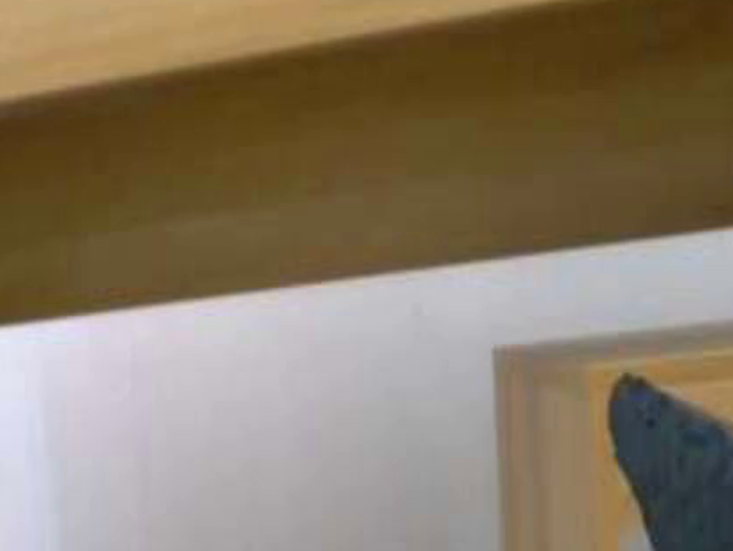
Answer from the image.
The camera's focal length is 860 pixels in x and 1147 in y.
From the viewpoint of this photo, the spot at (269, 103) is 0.94 m away.
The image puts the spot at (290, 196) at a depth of 0.94 m.
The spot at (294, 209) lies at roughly 0.95 m from the camera.
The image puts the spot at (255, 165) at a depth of 0.94 m.
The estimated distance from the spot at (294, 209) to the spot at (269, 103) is 0.09 m.
